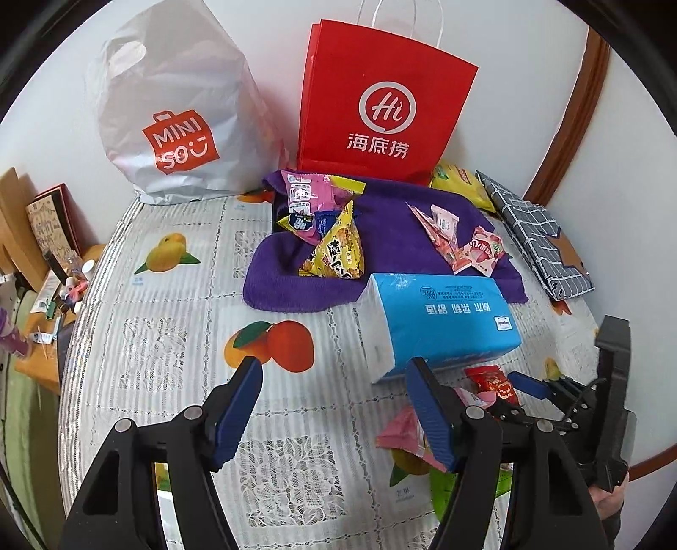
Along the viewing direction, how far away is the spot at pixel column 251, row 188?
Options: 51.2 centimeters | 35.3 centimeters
35.3 centimeters
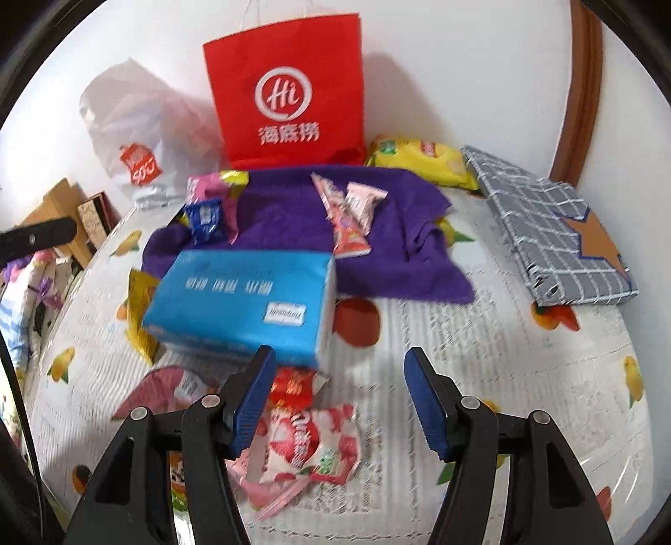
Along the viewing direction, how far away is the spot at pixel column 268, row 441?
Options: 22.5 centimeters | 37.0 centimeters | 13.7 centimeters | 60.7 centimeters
13.7 centimeters
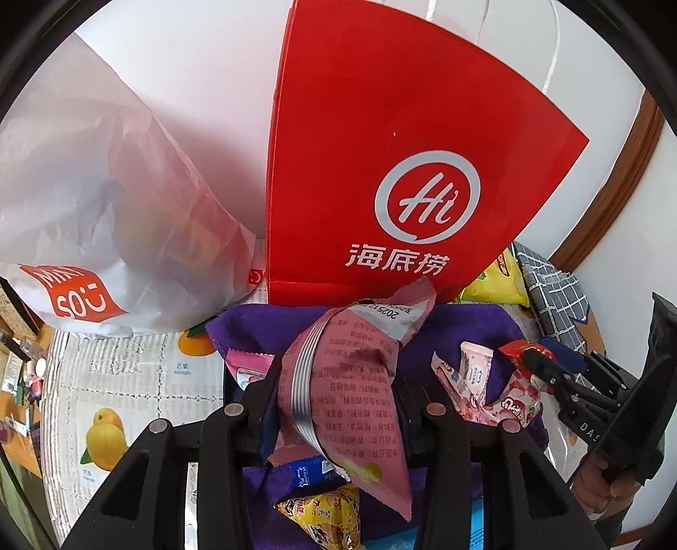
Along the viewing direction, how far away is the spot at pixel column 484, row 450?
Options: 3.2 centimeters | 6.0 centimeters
6.0 centimeters
